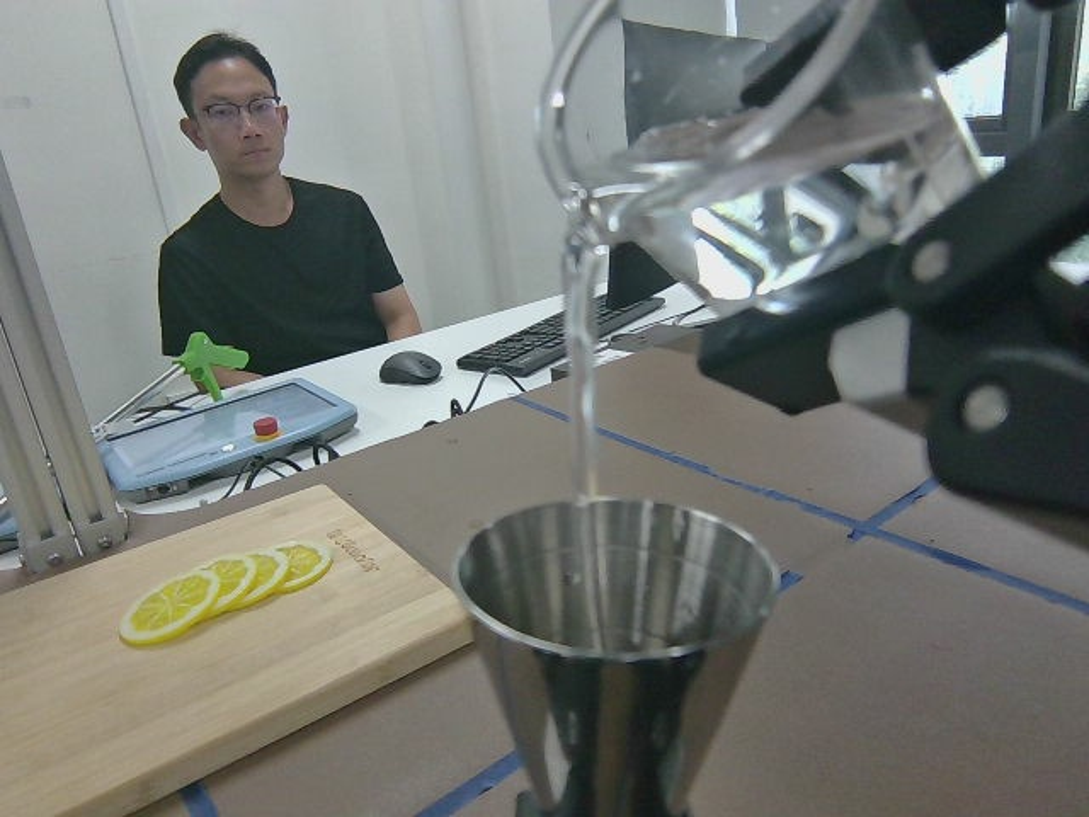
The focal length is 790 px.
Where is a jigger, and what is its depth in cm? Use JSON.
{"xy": [618, 611], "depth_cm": 16.8}
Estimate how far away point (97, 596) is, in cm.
49.5
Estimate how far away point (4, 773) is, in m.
0.36
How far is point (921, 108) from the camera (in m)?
0.10
